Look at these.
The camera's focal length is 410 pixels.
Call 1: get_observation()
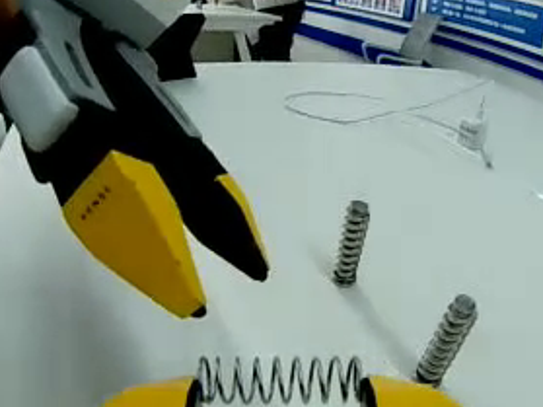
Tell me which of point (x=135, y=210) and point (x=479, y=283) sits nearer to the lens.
Point (x=135, y=210)
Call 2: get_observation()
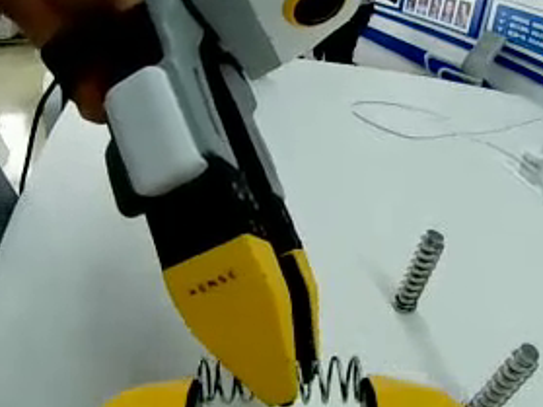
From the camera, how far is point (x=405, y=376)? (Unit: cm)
~20.6 centimeters
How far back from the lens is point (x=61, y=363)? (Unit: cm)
~17.7 centimeters
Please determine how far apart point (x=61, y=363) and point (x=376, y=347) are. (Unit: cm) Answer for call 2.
~17.2 centimeters
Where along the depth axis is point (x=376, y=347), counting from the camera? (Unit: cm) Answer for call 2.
~22.2 centimeters
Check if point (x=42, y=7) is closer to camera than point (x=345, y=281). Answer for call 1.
Yep
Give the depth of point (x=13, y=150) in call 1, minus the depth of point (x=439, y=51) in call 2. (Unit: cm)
-264.3 centimeters
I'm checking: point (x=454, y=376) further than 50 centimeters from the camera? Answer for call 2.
Nope
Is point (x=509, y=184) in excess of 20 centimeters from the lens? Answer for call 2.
Yep
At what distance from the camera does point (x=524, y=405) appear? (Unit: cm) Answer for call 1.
~17.5 centimeters
